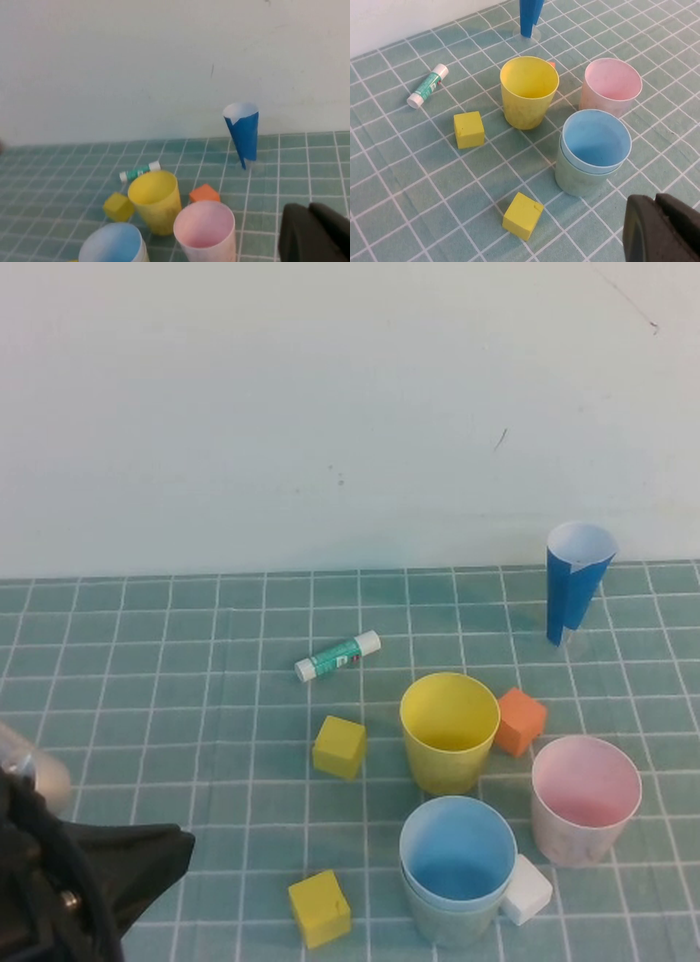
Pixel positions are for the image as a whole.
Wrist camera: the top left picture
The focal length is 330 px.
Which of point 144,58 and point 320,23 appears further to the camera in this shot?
point 144,58

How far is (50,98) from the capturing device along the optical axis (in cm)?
77.4

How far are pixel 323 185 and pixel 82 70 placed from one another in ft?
1.683

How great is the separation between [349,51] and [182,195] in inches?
14.64

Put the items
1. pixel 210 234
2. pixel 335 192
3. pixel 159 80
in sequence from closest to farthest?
pixel 210 234 < pixel 335 192 < pixel 159 80

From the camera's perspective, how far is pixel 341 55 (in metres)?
0.553

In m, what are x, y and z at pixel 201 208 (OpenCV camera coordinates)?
(0.043, 0.101, 0.455)

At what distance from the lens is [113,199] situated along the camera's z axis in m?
0.575

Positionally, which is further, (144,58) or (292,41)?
(144,58)

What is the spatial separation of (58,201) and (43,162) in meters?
0.174

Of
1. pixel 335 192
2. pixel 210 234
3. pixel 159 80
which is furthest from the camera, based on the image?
pixel 159 80

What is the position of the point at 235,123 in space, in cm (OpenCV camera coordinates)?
(10.3, -1.8, 53.5)

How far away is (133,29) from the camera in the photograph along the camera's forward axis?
0.617 meters

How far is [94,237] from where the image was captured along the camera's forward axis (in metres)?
0.419

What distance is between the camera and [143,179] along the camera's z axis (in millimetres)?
536

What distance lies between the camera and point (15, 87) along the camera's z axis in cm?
77.9

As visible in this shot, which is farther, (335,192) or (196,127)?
(196,127)

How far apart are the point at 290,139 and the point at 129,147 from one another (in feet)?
1.159

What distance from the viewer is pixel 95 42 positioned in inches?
25.74

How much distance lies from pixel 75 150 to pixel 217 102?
0.374 metres

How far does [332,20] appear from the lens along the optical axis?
1.721 ft

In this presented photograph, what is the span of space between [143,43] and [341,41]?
340 millimetres

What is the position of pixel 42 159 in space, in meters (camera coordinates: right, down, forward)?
(-0.314, 0.060, 0.816)
